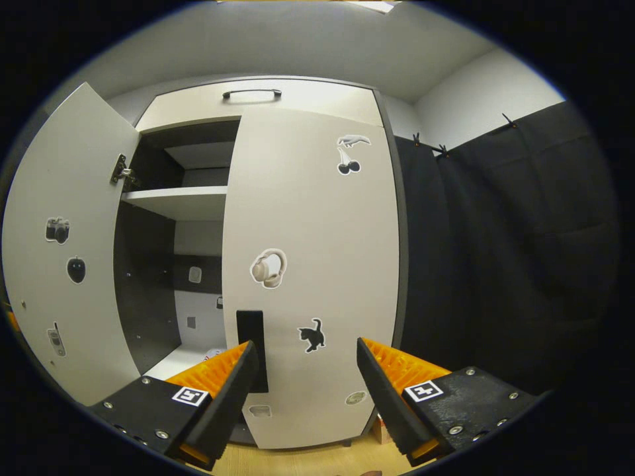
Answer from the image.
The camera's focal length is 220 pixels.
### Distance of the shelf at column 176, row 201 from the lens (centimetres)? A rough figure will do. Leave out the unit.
33

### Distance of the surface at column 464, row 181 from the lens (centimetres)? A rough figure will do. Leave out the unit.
87

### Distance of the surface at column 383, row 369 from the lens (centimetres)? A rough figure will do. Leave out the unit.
9

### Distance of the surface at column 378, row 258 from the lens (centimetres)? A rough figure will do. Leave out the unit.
30

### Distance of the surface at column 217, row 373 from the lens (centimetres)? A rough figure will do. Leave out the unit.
9

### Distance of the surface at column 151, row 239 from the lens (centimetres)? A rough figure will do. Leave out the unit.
39

